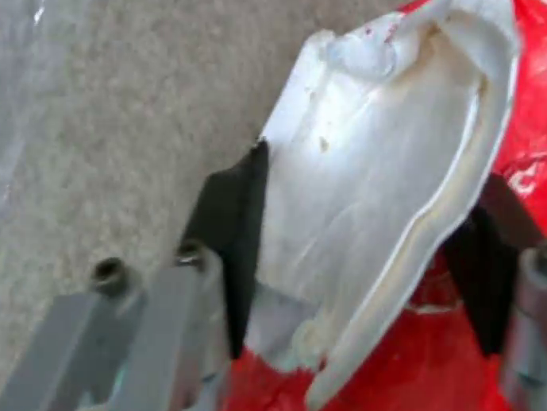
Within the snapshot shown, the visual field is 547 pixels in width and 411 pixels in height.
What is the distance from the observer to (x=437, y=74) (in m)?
0.101

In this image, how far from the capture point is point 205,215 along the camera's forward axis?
0.098m

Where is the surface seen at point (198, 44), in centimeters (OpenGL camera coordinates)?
(-3.0, 4.9, -15.9)

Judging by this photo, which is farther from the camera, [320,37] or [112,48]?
[112,48]

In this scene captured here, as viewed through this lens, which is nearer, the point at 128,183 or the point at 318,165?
the point at 318,165

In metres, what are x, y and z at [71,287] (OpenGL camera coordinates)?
(-0.079, -0.024, -0.163)

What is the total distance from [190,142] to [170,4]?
0.152 ft

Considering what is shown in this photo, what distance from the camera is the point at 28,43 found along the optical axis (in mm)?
180

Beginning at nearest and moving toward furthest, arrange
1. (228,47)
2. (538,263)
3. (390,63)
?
1. (538,263)
2. (390,63)
3. (228,47)

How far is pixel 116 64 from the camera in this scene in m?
0.168

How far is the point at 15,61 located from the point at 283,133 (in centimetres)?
13.6

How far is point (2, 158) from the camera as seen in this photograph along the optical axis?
177 millimetres

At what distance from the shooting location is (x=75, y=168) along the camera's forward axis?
16.8 cm

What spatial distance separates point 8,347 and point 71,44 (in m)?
0.097

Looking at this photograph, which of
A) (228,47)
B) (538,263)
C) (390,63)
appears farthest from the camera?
(228,47)

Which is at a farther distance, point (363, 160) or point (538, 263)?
point (363, 160)

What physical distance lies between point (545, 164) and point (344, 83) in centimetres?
6.9

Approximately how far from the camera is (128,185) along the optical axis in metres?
0.161

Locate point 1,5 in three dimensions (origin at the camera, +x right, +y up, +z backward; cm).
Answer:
(-12.2, 6.8, -18.4)

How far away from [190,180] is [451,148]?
98 millimetres

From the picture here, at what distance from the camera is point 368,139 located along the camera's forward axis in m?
0.110

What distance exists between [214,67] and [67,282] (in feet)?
0.284

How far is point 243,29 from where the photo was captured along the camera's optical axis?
0.154m
